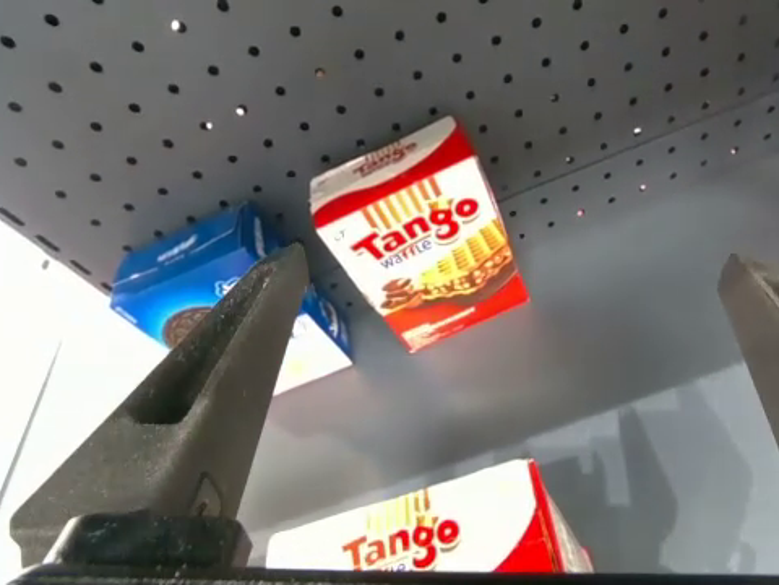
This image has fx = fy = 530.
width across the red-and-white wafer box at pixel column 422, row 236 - 10.3 cm
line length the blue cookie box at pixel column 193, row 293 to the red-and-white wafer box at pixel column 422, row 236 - 14.8 cm
